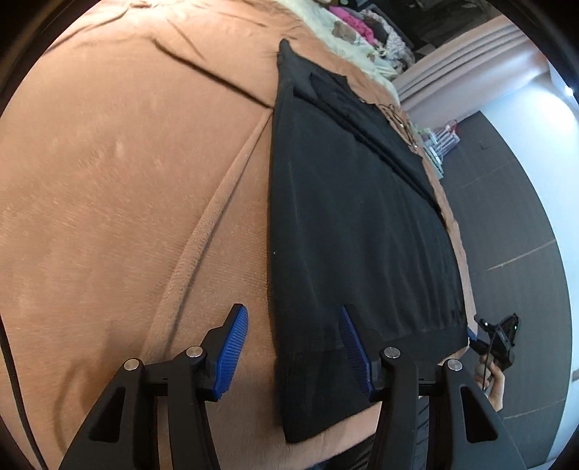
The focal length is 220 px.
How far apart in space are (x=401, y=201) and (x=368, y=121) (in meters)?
0.22

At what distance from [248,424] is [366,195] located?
25.1 cm

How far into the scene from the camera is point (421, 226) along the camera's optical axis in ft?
1.14

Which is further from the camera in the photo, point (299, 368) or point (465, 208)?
point (465, 208)

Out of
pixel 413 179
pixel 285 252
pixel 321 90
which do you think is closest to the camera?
pixel 285 252

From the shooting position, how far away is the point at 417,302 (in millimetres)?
239

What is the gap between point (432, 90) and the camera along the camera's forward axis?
1073 millimetres

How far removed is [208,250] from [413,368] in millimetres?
111

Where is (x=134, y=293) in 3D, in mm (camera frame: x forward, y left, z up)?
(83, 73, -20)

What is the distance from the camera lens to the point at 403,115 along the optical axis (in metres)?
0.82

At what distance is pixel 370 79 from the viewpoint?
70.3 cm

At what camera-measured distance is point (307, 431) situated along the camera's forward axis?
0.11m

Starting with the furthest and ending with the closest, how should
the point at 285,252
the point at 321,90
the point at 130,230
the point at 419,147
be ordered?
1. the point at 419,147
2. the point at 321,90
3. the point at 285,252
4. the point at 130,230

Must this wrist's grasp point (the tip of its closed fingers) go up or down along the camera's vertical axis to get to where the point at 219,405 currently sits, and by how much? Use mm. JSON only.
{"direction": "down", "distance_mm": 44}

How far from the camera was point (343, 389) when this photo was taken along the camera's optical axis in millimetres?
132

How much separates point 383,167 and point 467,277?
1.986 ft

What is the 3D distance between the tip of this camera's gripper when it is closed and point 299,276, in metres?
0.02

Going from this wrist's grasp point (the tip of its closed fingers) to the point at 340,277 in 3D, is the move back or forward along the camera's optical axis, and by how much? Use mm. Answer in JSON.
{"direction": "forward", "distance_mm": 37}

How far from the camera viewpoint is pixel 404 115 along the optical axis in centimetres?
82.3

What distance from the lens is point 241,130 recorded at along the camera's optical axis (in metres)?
0.17

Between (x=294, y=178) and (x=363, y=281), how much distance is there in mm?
104

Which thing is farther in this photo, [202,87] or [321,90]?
[321,90]

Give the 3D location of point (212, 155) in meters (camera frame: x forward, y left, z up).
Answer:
(0.139, 0.055, 0.066)

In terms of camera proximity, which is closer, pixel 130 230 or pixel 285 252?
pixel 130 230

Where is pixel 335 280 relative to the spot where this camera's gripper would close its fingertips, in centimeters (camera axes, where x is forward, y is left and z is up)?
(3.3, -3.4, 1.2)

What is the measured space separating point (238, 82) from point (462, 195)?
1833 millimetres

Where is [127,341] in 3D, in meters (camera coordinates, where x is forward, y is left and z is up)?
(0.073, 0.073, -0.041)
